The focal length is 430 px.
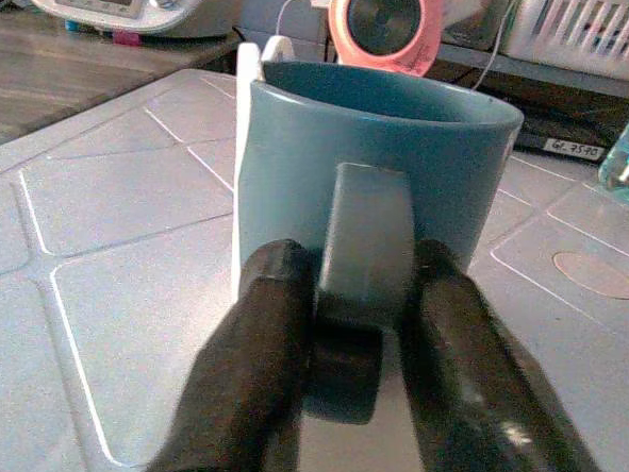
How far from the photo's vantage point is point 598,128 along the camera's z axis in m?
0.47

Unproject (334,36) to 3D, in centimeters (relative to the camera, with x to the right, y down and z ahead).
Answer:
(2.3, -22.5, 48.4)

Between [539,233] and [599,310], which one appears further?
[539,233]

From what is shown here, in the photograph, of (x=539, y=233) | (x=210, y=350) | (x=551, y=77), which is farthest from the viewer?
(x=551, y=77)

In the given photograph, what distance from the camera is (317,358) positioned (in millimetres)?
73

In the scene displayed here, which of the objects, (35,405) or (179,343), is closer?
(35,405)

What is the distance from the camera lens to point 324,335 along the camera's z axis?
0.07 metres

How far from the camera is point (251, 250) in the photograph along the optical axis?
0.12 meters

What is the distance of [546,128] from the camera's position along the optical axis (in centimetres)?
44.1

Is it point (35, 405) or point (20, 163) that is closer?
point (35, 405)

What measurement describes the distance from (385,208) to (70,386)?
0.355 ft

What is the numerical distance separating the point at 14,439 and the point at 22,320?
48 mm

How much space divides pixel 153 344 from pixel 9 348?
0.04m

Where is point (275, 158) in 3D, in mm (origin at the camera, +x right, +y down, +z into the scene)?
(-9, -18, 100)

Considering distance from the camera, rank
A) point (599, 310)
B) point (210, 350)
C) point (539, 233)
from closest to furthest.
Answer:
1. point (210, 350)
2. point (599, 310)
3. point (539, 233)

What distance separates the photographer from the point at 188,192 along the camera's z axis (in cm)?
24.7

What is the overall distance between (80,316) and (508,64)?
1.693ft

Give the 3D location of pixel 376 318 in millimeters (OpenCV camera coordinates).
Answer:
(10, 14, 72)

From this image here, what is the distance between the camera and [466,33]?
1.623 feet

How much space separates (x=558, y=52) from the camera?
47.9cm

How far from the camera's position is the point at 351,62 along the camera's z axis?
1.603ft

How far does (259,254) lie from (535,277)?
195 mm

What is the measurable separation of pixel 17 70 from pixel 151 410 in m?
0.40
